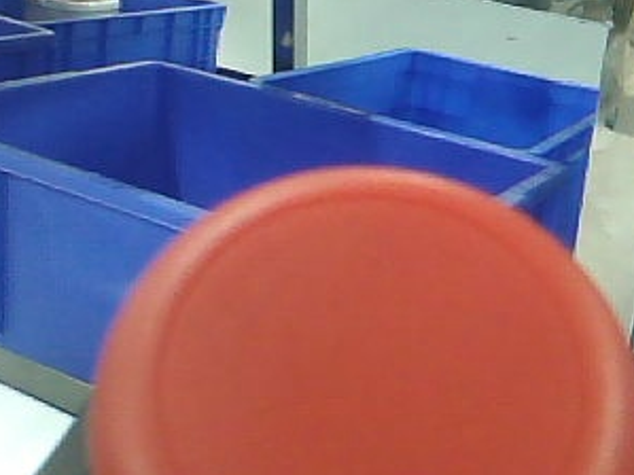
How far is the point at (507, 329) located from the red button at (365, 429)? (Unit: centimeters) 1.3 cm
How far is the point at (509, 111) located from the point at (60, 217)? (Unit: centimeters) 75.2 cm
How far is the point at (172, 444) located from the point at (285, 149)? (Unit: centimeters) 97.9 cm
How far is the point at (365, 429) located from the point at (196, 77)? (Unit: centimeters) 103.8 cm
depth from camera for the point at (196, 77)
(Unit: centimeters) 109.0 cm
Which sits in front relative to the camera, the point at (509, 111) or the red button at (365, 429)? the red button at (365, 429)
For this image, determine the depth of the point at (172, 444). (Unit: centimeters) 7.5 cm
